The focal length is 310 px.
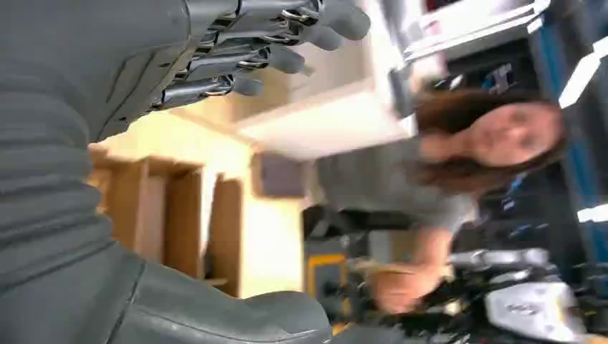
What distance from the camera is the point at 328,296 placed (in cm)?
211.8

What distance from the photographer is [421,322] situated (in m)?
1.771

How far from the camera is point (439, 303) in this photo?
175.3 cm

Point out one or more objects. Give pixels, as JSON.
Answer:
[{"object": "organizer", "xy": [165, 214]}]

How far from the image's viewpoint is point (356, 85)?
0.397 meters
